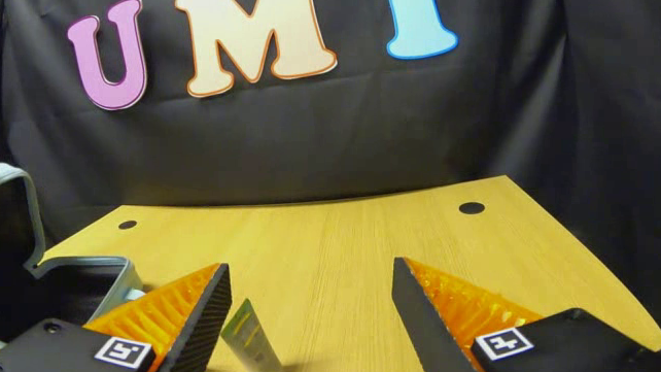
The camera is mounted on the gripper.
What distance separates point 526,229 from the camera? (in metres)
About 0.540 m.

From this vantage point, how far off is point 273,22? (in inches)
About 26.9 in.

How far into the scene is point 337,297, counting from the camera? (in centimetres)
About 48.6 cm.

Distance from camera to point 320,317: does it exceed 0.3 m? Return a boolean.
True

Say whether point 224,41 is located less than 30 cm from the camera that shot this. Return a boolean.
False

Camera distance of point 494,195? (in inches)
About 27.3 in.

